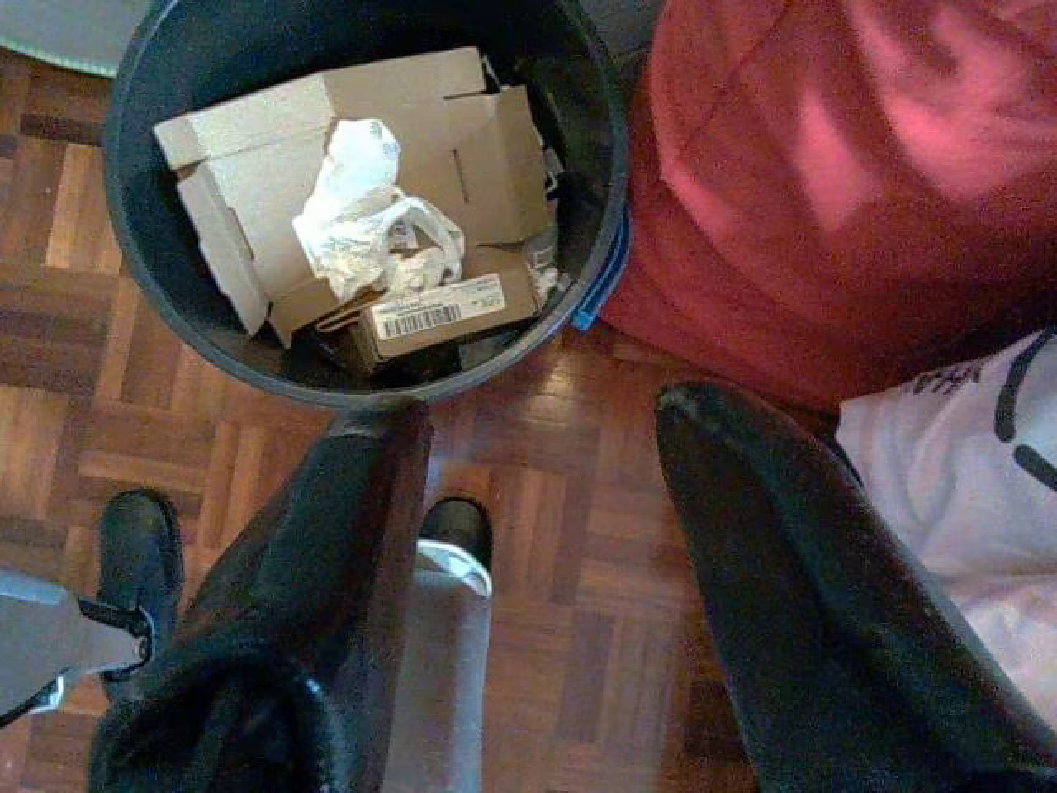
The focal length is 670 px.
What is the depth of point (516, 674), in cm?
63.9
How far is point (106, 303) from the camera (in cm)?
66.0
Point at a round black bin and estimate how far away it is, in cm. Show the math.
Location: (200, 53)
Endpoints: (109, 204), (623, 204)
Size in pixels = 623 - 109 = 514 px
Physical size ≈ 29.3 cm
Distance = focal length × physical size / size in pixels = 670 × 29.3 / 514 = 38.2 cm
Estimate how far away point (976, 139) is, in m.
0.237
